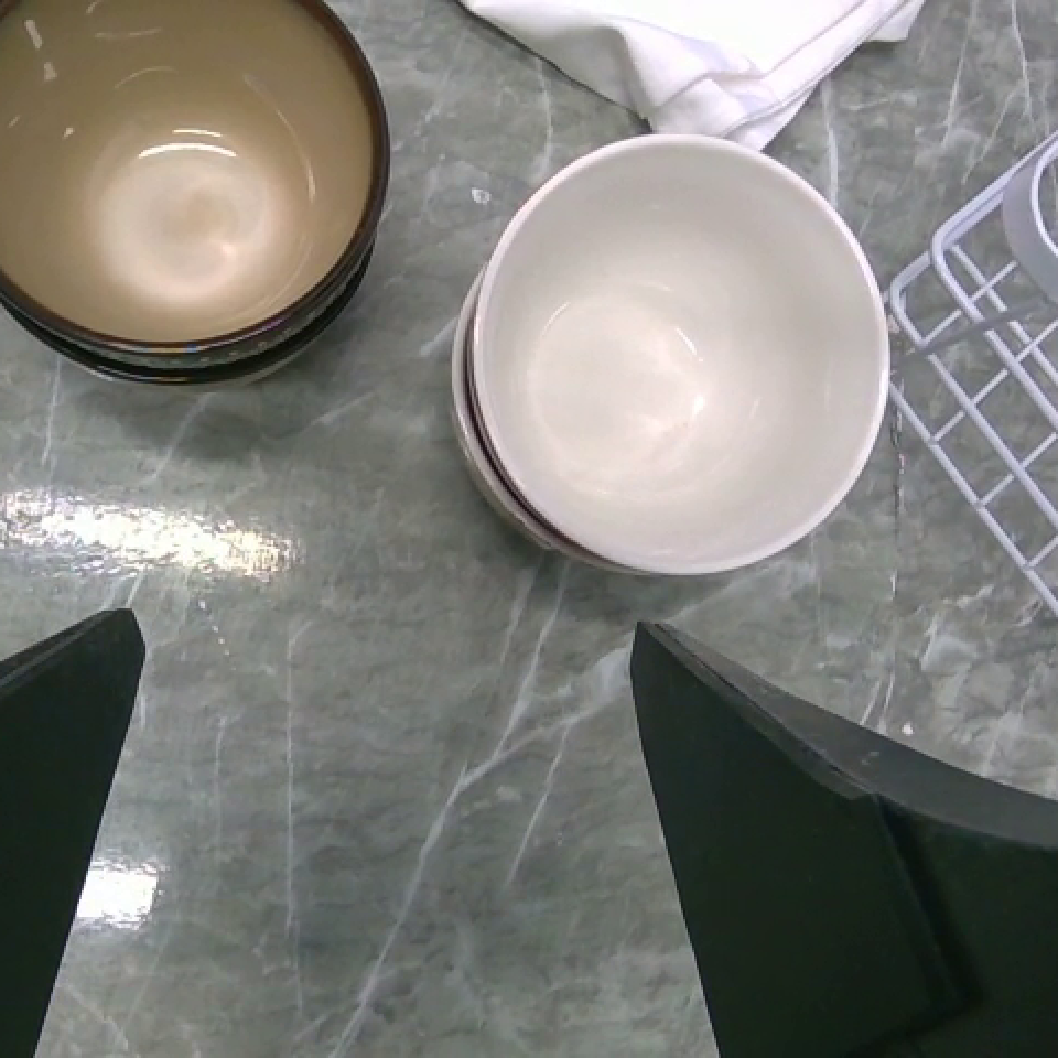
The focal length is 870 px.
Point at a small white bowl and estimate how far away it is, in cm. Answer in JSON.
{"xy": [682, 358], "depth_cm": 27.9}
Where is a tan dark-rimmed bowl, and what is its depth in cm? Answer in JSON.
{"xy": [159, 166], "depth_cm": 26.1}
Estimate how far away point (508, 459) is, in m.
0.22
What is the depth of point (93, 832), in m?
0.13
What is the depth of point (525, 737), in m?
0.30
